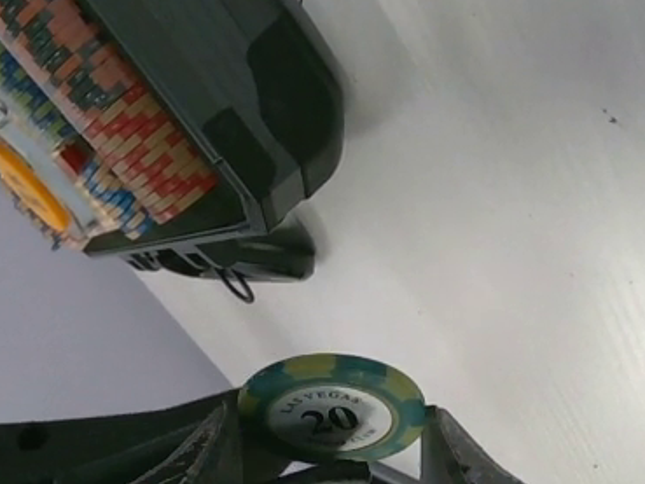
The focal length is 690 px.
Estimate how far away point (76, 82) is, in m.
0.196
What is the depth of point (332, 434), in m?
0.147
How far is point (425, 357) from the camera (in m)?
0.336
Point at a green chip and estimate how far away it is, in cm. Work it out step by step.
Pixel: (317, 407)
Edge pixels: (240, 407), (423, 407)
Size in the image = 423 - 240 = 183 px
Actual size ≈ 3.7 cm
Distance = focal length × actual size / size in the image = 690 × 3.7 / 183 = 14.0 cm
